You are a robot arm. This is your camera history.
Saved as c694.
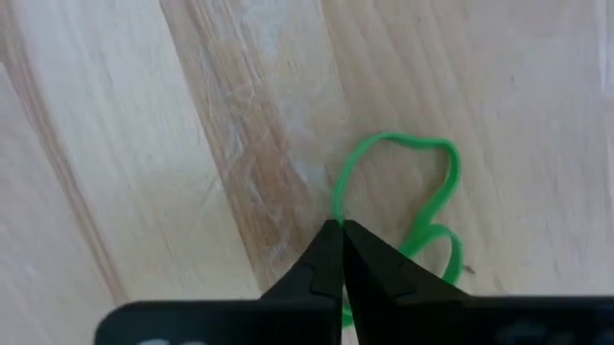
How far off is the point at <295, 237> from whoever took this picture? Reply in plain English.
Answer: The depth at the point at <295, 237> is 9.2 cm.
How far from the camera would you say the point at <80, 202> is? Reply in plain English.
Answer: The depth at the point at <80, 202> is 8.0 cm.
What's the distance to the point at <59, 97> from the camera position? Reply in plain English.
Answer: The range from the camera to the point at <59, 97> is 7.5 cm.
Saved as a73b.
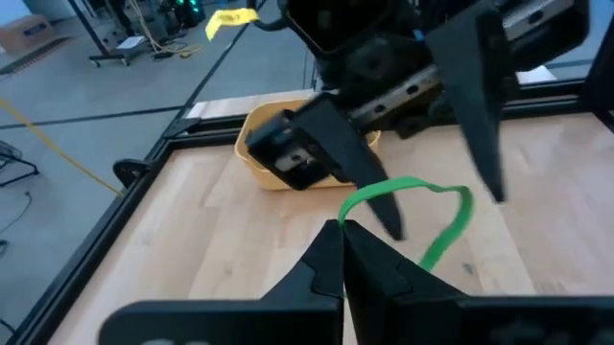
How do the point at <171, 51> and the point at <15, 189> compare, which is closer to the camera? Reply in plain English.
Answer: Comparing the point at <171, 51> and the point at <15, 189>, the smaller distance from the camera belongs to the point at <15, 189>.
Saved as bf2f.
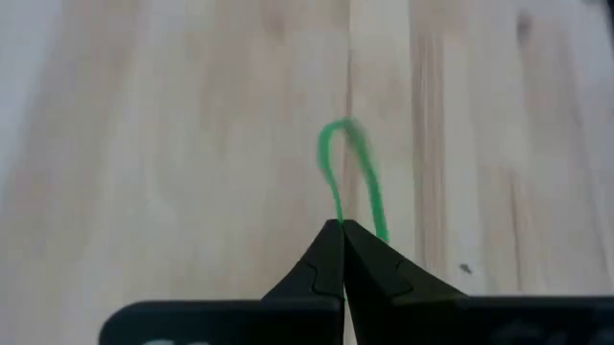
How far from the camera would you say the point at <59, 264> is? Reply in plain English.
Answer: The distance from the camera to the point at <59, 264> comes out to 15.6 cm.
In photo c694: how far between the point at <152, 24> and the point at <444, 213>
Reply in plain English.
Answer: The point at <152, 24> and the point at <444, 213> sit about 9.7 cm from each other.
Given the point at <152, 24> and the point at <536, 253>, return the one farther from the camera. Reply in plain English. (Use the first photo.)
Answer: From the camera's viewpoint, the farther of the point at <152, 24> and the point at <536, 253> is the point at <536, 253>.
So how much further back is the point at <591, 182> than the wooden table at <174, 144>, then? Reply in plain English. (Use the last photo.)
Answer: The front-to-back separation from the wooden table at <174, 144> back to the point at <591, 182> is 4.2 cm.
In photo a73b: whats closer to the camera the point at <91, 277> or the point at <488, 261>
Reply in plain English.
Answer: Checking the point at <91, 277> against the point at <488, 261>, the one with less depth is the point at <488, 261>.
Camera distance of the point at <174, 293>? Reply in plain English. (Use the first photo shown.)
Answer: The point at <174, 293> sits 9.0 cm from the camera.
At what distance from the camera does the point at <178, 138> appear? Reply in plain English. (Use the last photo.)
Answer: The range from the camera to the point at <178, 138> is 17.9 cm.
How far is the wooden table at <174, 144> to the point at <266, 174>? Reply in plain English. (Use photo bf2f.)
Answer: The direct distance between the wooden table at <174, 144> and the point at <266, 174> works out to 5.6 cm.
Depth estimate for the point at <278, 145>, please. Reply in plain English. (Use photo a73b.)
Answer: The point at <278, 145> has a depth from the camera of 19.2 cm.
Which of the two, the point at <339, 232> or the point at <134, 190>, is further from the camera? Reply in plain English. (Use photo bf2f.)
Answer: Seen from the camera, of the point at <339, 232> and the point at <134, 190> the further one is the point at <134, 190>.
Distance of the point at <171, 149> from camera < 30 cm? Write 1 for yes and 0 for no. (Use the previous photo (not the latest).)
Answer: 0
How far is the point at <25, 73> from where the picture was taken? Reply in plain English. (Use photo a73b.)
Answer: From where the picture was taken, the point at <25, 73> is about 434.4 cm away.
